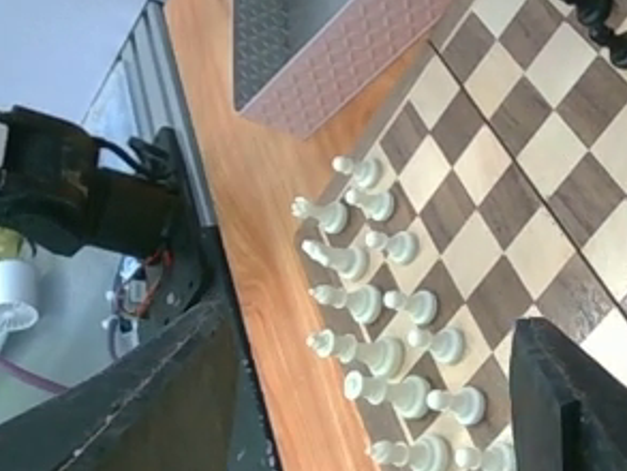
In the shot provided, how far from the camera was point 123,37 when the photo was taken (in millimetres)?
981

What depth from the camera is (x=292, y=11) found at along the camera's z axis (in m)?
0.67

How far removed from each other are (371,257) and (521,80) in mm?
122

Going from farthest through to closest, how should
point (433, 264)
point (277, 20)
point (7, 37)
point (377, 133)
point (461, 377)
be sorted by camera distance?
1. point (7, 37)
2. point (277, 20)
3. point (377, 133)
4. point (433, 264)
5. point (461, 377)

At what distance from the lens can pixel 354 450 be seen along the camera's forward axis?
48.4 centimetres

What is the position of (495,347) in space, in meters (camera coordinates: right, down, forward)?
(0.077, 0.047, 0.380)

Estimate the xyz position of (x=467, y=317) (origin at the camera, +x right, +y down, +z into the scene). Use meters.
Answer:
(0.068, 0.036, 0.399)

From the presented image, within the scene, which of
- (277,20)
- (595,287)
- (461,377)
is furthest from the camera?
(277,20)

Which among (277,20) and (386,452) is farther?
(277,20)

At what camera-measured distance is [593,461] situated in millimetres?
82

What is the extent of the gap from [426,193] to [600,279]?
122mm

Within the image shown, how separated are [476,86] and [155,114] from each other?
19.04 inches

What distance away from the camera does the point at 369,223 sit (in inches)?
19.02

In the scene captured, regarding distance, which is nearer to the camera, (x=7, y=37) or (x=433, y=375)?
(x=433, y=375)

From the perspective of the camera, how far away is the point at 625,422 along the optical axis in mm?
90

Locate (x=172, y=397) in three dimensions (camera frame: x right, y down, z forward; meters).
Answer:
(-0.016, 0.019, 0.109)

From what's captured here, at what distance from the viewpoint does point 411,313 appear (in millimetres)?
425

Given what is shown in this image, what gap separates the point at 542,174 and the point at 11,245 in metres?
0.78

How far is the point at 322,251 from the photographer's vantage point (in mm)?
466

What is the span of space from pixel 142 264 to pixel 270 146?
17.8 cm

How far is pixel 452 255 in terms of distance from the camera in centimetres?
41.9

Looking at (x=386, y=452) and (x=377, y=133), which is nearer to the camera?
(x=386, y=452)

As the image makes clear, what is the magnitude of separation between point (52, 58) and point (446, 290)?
683mm
